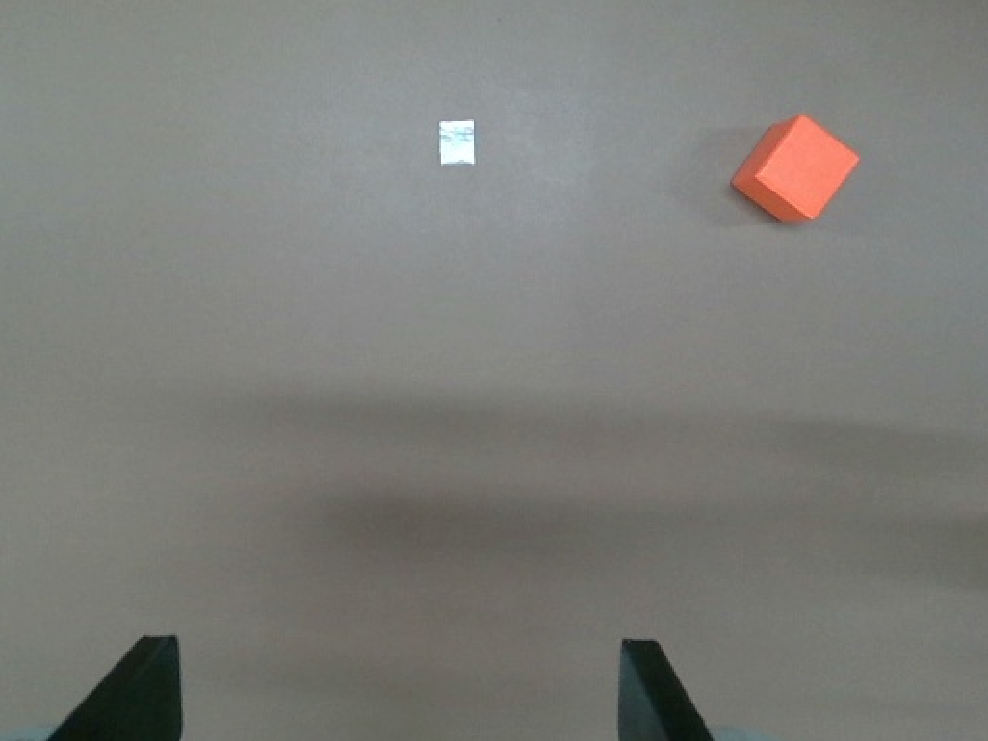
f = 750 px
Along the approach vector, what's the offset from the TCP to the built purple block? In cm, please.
No built purple block visible.
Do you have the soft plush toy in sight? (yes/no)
No.
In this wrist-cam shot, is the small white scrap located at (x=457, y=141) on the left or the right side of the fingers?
right
